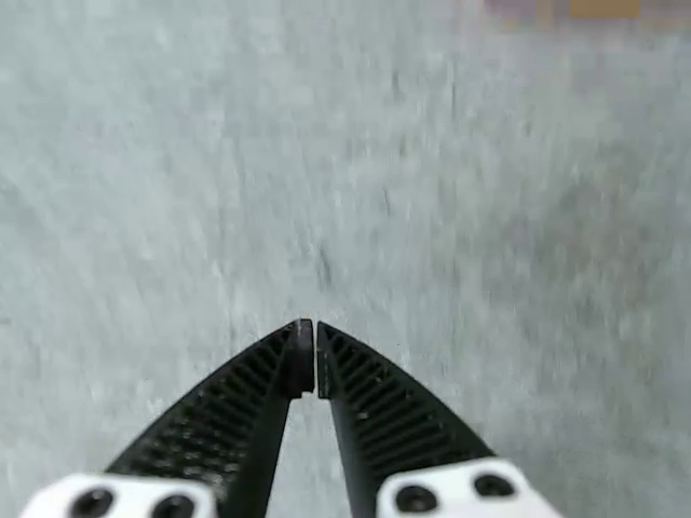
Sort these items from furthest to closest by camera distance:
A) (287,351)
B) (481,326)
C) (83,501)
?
(481,326), (287,351), (83,501)

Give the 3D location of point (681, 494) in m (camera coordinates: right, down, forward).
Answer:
(0.168, 0.116, 0.233)

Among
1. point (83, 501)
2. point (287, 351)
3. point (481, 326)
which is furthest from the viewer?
point (481, 326)

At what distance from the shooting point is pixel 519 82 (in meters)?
0.275

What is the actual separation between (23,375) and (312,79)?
237 mm

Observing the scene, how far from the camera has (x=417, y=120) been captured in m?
0.279

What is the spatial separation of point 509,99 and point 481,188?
0.174ft

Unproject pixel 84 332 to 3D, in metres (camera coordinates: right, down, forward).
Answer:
(-0.140, 0.045, 0.279)

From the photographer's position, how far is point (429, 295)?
264 mm

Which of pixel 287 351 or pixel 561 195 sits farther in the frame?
pixel 561 195

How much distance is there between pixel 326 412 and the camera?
0.257m

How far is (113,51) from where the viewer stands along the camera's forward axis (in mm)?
306

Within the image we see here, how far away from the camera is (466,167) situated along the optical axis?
0.893ft

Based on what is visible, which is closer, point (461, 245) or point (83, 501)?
point (83, 501)

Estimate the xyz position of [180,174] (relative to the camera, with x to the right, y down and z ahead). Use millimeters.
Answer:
(-89, -47, 288)

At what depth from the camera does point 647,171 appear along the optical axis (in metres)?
0.261

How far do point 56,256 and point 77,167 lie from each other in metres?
0.054

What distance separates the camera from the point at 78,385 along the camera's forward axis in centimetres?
27.4

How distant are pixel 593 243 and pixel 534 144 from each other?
0.062 metres

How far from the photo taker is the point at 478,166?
272 millimetres

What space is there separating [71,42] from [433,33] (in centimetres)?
22.5

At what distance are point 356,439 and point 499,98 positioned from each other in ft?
0.782

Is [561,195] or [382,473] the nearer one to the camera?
[382,473]
